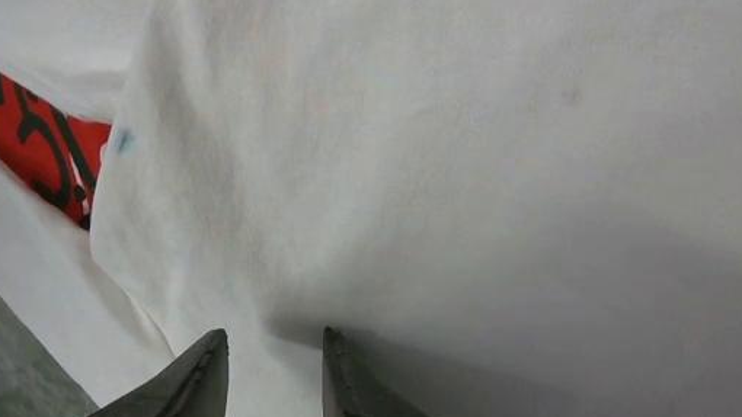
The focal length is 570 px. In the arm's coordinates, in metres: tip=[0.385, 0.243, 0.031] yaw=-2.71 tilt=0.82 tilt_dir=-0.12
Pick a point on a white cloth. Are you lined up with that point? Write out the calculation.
White cloth: at (451, 144)
Going straight down, the gripper lands at: (295, 329)
Error right in the picture: about 0.037 m
Error up in the picture: about 0.057 m
Picture right, in the arm's axes = (cos(yaw), sin(yaw)) = (cos(-2.71), sin(-2.71)) = (-0.908, -0.418)
Picture up, in the arm's axes = (-sin(yaw), cos(yaw)) = (0.418, -0.908)
Move = error right * picture right + error up * picture up = 0.037 * (-0.908, -0.418) + 0.057 * (0.418, -0.908) = (-0.010, -0.067) m
Target = tip + move = (0.385, 0.243) + (-0.010, -0.067) = (0.375, 0.176) m
Distance to move = sqrt((-0.010)^2 + (-0.067)^2) = 0.068 m
Lined up (within 0.02 m)? 0.068 >= 0.02, so no
